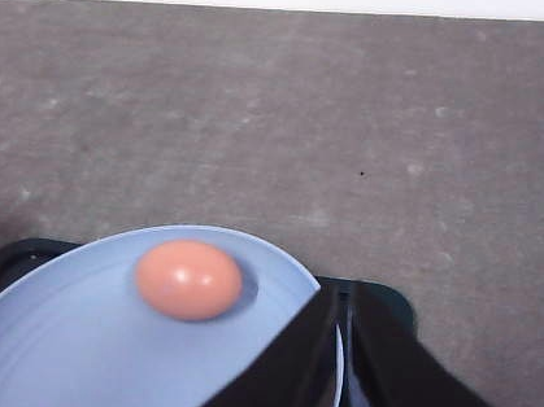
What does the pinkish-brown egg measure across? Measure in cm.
Around 5.8 cm

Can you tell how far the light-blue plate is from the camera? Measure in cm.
Around 30.7 cm

